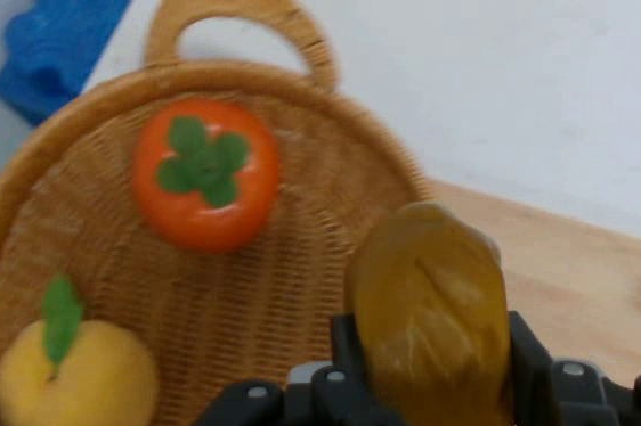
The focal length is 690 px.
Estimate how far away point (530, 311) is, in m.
0.417
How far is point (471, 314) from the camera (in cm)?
17.3
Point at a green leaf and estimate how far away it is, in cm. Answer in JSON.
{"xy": [62, 306], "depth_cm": 36.1}
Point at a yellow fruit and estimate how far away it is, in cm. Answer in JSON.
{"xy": [88, 410], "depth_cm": 35.0}
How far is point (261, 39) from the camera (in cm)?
49.0
